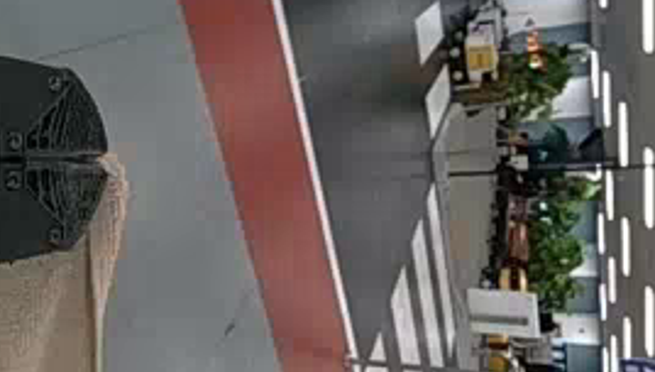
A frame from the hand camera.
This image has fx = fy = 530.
1. the camera and the point at <211, 365> less than 1.3 meters apart?
[1] Yes
[2] No
2
2. From the camera's viewpoint, is the point at <20, 28> closer in than the point at <213, 238>?
[1] No
[2] Yes
2
3. Find the depth of the point at <299, 309>.
[1] 6.16 meters
[2] 13.31 meters
[3] 28.79 meters
[4] 2.85 meters
4
